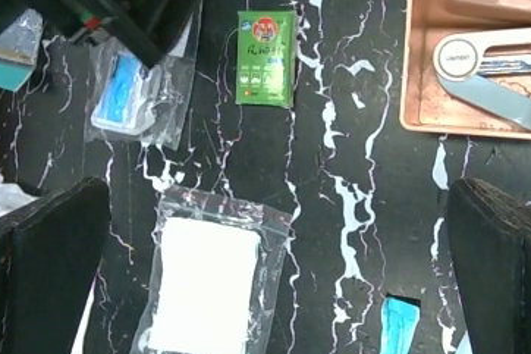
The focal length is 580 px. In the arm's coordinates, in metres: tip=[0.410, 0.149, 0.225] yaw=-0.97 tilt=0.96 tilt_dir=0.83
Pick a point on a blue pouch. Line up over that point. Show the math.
Blue pouch: at (399, 315)
Going straight down, the gripper lands at: (389, 164)
Error right in the image ≈ 0.006 m
Error up in the image ≈ -0.090 m
Image right, in the arm's axes = (cos(yaw), sin(yaw)) = (cos(-0.97), sin(-0.97)) = (0.565, -0.825)
Image up, in the arm's axes = (-sin(yaw), cos(yaw)) = (0.825, 0.565)
Move = error right * image right + error up * image up = 0.006 * (0.565, -0.825) + (-0.090) * (0.825, 0.565) = (-0.071, -0.056) m
Goal = tip + move = (0.410, 0.149) + (-0.071, -0.056) = (0.339, 0.093) m
Distance to move = sqrt((-0.071)^2 + (-0.056)^2) = 0.090 m
Lined up already (within 0.02 m)? 0.090 >= 0.02, so no
